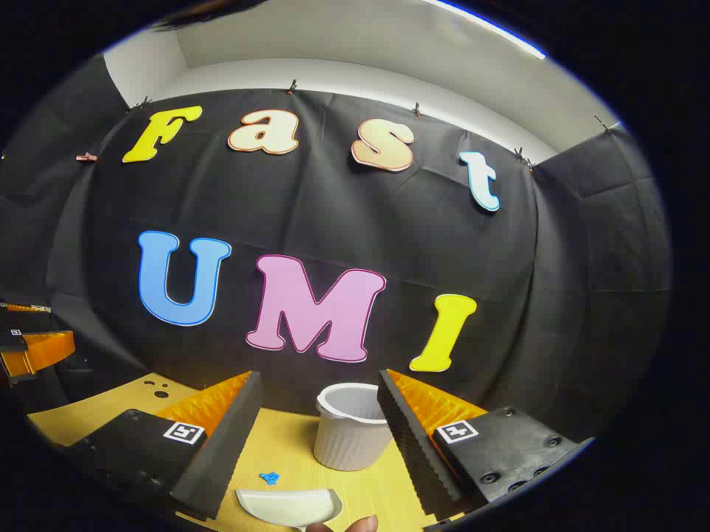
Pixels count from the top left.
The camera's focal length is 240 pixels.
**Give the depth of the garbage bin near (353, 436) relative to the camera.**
360 millimetres.

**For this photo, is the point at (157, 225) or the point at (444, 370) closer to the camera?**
The point at (157, 225).

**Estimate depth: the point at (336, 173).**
628 millimetres.

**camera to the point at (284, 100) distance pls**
608 millimetres.

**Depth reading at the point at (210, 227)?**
568 millimetres.

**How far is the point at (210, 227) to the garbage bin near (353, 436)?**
692 millimetres.

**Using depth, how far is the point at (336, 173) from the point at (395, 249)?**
295 millimetres.

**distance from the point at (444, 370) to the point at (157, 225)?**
1077 millimetres.

